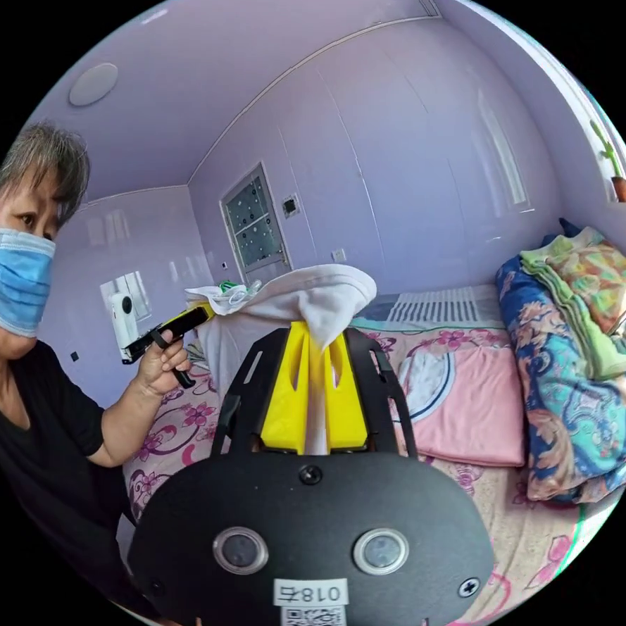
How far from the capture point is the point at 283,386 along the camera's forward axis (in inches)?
3.04

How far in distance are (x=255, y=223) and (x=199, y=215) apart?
149.4 centimetres

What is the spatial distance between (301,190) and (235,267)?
1.444 meters

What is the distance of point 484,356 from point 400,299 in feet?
2.781

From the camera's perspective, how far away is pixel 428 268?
4.148ft

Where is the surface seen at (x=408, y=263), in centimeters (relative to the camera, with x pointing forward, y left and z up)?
(134.0, -70.1, 37.4)

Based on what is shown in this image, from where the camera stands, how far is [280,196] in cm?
178.4

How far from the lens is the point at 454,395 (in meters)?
0.390

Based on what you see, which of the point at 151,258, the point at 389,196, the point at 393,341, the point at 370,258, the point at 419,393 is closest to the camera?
the point at 419,393

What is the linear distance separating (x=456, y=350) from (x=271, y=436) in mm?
723

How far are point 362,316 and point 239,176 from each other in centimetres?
222.7

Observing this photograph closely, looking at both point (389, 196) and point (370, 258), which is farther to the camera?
point (370, 258)

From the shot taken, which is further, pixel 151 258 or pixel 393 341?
pixel 151 258

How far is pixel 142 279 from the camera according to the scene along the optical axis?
7.437 feet

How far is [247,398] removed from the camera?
71 millimetres

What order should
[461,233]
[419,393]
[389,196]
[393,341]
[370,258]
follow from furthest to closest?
1. [370,258]
2. [389,196]
3. [461,233]
4. [393,341]
5. [419,393]

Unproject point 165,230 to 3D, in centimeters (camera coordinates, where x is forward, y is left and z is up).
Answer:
(249.5, 233.2, 132.8)

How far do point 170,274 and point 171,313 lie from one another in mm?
599

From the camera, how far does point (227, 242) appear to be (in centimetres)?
253.6

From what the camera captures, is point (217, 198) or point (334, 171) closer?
point (334, 171)

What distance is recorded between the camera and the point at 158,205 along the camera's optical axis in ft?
7.730

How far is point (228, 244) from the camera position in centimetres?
252.4

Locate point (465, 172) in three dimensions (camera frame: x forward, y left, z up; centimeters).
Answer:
(87.2, -97.6, 92.9)
